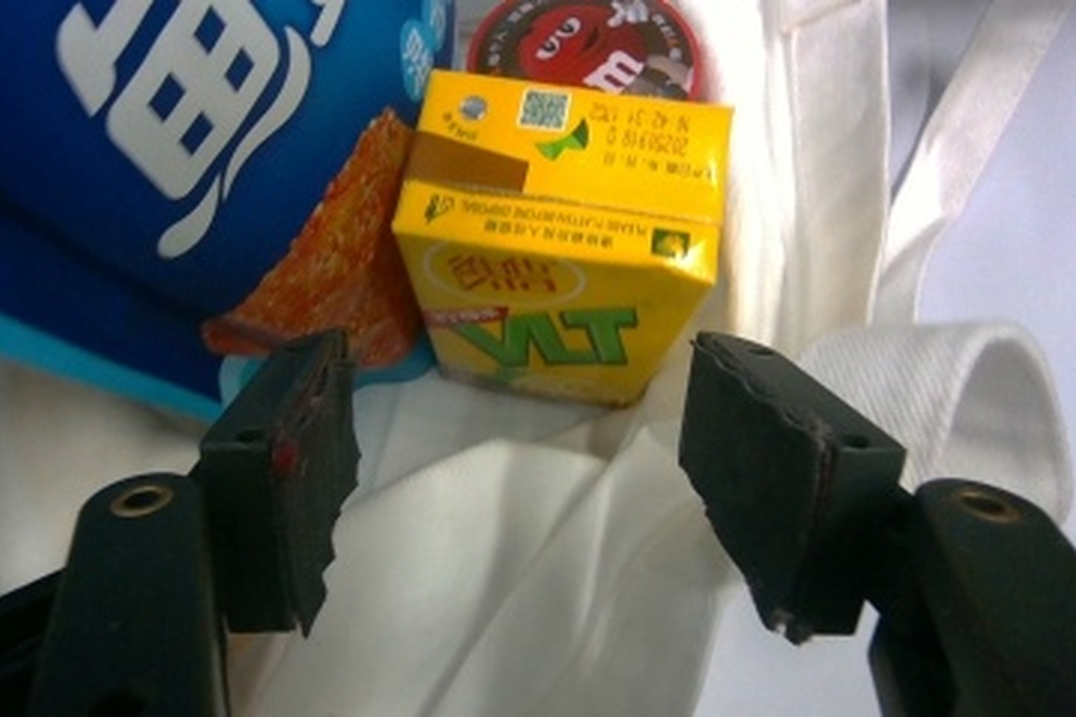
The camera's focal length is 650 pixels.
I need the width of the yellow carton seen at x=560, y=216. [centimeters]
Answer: 6.2cm
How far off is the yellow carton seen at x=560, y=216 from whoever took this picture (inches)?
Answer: 5.0in
